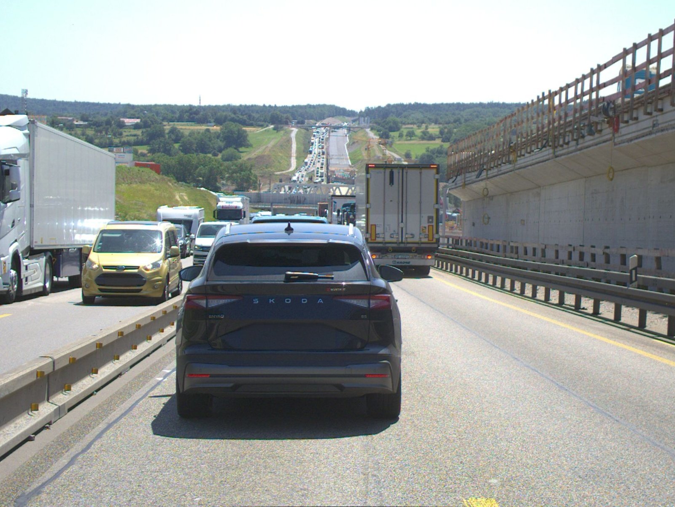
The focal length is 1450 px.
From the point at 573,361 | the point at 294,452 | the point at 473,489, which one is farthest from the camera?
the point at 573,361

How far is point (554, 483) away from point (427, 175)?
42.2 metres

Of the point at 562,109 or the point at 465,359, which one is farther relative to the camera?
the point at 562,109

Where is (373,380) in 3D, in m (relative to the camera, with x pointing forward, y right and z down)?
(10.66, 0.27, 0.93)

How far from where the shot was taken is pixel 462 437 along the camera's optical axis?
11.0 metres

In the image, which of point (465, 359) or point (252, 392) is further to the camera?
point (465, 359)

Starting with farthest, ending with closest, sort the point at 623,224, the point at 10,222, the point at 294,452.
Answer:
the point at 623,224 > the point at 10,222 > the point at 294,452

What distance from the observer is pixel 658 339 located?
2162cm

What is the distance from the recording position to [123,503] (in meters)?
8.12

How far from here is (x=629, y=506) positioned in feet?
27.0

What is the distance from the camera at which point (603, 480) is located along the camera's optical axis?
9030 millimetres

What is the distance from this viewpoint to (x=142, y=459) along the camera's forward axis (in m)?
9.62

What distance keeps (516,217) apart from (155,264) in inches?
1667

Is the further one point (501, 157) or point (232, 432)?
point (501, 157)

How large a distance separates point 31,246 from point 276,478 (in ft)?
74.6

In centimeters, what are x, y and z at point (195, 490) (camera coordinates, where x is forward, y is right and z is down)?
(849, -84, 138)

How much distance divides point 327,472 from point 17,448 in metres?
2.14

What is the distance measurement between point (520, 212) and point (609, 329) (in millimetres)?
46530

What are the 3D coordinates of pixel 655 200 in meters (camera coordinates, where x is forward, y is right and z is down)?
(41.11, 9.05, -1.48)

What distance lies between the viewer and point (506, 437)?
10.9m

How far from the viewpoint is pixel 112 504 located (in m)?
8.13

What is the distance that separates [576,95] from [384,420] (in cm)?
3834

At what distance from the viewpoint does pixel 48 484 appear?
8.76 meters
